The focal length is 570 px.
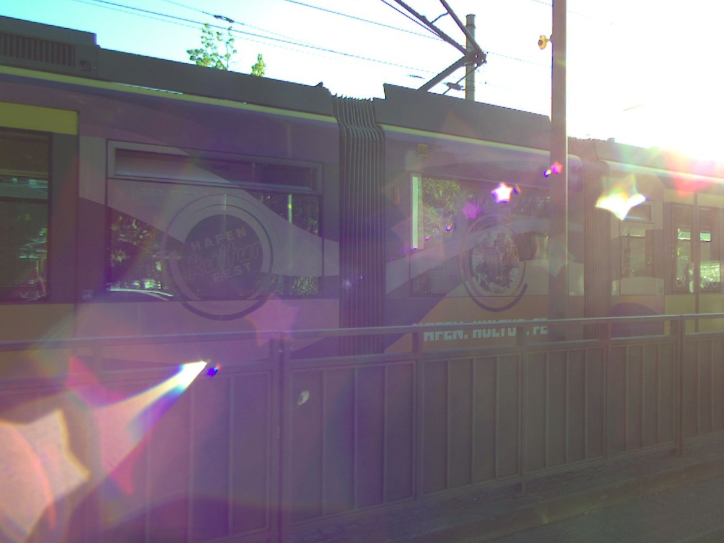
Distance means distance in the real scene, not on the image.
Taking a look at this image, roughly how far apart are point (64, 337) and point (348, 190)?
9.05 feet

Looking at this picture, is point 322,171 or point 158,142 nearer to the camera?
point 158,142

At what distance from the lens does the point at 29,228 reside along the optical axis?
4.32 meters

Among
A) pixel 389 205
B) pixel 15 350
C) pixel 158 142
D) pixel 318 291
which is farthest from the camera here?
pixel 389 205

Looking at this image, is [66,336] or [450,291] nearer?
[66,336]

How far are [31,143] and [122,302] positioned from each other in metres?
1.32

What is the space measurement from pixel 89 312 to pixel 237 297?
3.83 feet

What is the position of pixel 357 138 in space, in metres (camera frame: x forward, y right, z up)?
(5.67, -0.04, 1.29)

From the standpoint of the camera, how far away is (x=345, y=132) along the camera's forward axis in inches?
222

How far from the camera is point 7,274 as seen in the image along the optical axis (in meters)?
4.26

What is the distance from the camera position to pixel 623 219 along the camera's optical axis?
750 cm

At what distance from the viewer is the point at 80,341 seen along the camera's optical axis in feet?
14.7

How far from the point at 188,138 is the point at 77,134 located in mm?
838

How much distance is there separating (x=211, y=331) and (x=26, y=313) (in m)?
1.38

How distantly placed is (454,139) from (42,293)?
4.19m

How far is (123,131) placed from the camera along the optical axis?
4.61m

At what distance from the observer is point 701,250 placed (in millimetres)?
8595

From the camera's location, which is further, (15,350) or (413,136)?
(413,136)

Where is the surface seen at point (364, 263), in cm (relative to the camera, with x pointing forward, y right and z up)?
(565, 3, 7)

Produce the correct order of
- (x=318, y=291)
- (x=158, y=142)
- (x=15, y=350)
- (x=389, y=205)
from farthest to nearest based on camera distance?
(x=389, y=205) → (x=318, y=291) → (x=158, y=142) → (x=15, y=350)

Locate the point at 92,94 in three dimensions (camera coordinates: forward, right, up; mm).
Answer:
(4514, -2125, 1346)

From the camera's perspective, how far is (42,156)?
436 centimetres

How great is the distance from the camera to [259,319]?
5.15 m
